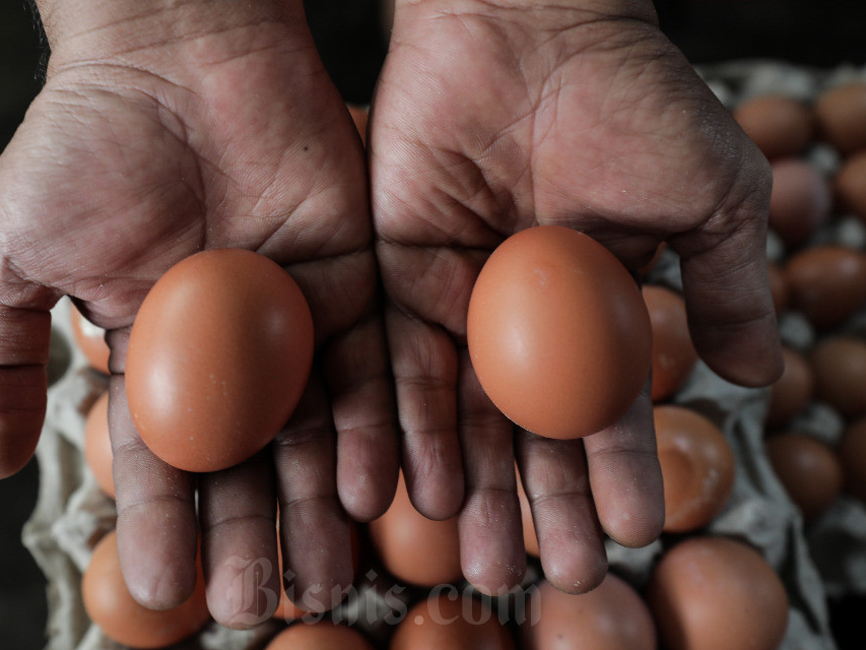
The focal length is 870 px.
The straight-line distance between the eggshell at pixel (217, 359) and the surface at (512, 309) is 0.076 m.
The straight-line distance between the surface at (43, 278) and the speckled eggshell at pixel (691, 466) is 0.210 m.
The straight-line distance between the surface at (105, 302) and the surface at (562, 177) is 0.139 m.
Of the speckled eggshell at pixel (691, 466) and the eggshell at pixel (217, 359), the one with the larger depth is the speckled eggshell.
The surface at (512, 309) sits 0.223 m from the camera.
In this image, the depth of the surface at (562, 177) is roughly 0.257 m.
